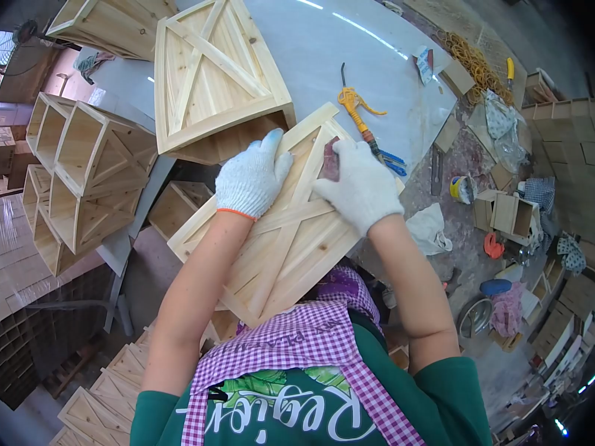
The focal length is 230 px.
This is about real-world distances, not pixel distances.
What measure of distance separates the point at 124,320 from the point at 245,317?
194.8 centimetres

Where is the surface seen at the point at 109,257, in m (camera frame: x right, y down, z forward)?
(-0.989, 0.179, 0.899)

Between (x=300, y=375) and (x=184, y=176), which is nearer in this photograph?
(x=300, y=375)

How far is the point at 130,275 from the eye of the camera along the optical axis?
4.611ft

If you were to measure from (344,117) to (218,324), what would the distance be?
43.02 inches

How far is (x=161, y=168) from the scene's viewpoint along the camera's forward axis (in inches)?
31.49

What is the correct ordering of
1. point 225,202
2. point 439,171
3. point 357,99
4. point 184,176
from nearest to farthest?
point 225,202, point 357,99, point 439,171, point 184,176

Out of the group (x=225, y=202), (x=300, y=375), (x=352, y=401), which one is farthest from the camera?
(x=225, y=202)

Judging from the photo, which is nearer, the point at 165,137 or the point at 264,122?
the point at 165,137

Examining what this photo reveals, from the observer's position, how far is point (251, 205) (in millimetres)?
321

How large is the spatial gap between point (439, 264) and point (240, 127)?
706mm

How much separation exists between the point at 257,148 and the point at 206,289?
222 mm

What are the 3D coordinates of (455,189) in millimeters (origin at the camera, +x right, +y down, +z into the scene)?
(457, -99, 541)

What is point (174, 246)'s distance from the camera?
0.36 m

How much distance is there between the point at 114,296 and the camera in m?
1.35

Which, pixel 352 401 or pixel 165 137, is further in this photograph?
pixel 165 137

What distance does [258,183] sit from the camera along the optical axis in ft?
1.04

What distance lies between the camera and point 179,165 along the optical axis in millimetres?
1120

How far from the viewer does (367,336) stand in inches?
9.97

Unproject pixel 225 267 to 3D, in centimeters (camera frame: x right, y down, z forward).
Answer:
(-10.5, 6.6, 32.1)

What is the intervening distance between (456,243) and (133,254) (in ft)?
6.26

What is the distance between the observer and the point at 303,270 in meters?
0.38

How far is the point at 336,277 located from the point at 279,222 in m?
0.25
